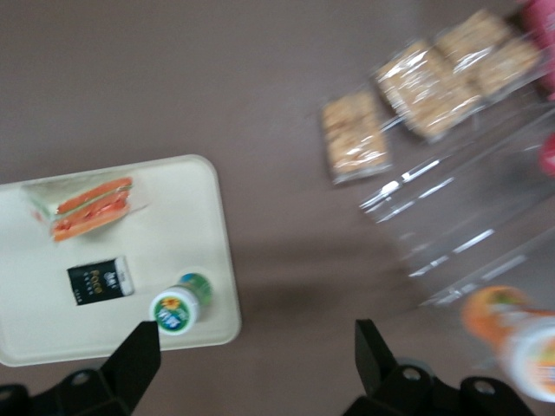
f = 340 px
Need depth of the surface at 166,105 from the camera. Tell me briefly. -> I'd estimate 45.0 centimetres.
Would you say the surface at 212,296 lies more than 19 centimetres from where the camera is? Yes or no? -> Yes.
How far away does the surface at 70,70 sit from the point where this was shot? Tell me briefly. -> It's 45.4 centimetres away.
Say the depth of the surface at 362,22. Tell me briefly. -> The depth is 42.1 centimetres.
